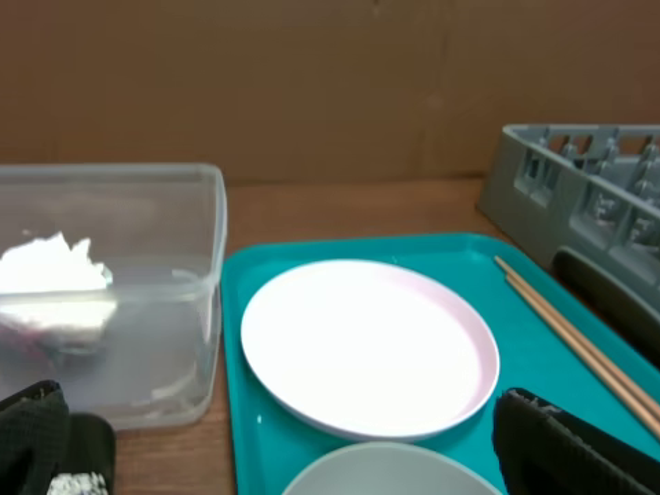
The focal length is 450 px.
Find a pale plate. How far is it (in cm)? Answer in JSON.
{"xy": [371, 351], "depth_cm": 33.7}
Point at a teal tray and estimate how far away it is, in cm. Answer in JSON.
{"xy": [279, 444], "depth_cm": 27.2}
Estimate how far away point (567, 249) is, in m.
0.426
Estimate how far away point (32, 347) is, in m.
0.239
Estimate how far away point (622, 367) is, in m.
0.328
